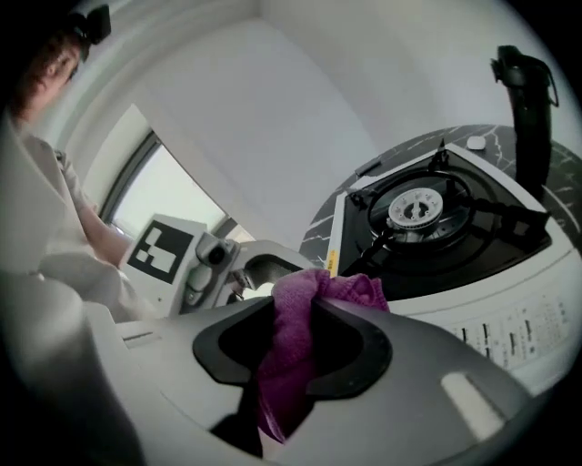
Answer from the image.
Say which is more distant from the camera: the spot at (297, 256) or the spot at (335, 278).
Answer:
The spot at (297, 256).
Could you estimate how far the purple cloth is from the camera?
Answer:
70mm.
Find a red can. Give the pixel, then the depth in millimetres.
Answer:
Not in frame.
